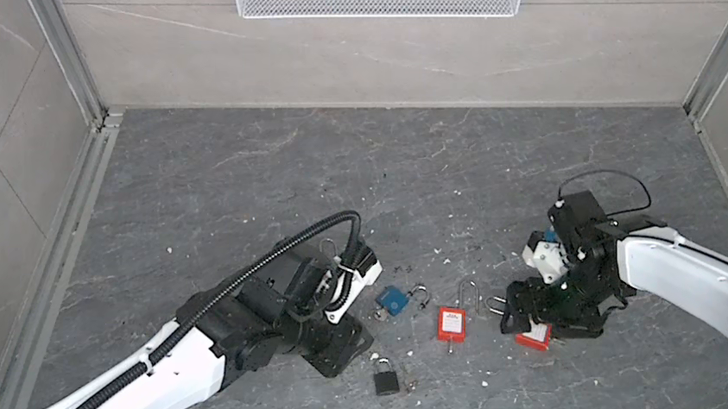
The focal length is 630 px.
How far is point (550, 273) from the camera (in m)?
0.854
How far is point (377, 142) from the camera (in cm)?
118.4
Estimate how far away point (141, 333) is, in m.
0.942
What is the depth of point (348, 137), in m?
1.188
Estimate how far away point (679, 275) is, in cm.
59.8
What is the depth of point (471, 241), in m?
1.048
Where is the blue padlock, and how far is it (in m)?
(394, 298), 0.971 m
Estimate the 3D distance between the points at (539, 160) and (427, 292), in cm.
35.1
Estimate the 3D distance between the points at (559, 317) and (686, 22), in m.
0.629
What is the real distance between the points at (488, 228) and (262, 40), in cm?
52.6
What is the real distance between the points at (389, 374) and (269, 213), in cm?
34.3
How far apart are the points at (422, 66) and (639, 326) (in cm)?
59.0
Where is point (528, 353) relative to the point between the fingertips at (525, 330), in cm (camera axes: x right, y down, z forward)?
0.4, 3.3, 0.3
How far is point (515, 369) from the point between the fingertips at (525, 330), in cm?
5.7
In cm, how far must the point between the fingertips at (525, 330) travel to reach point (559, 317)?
10.4
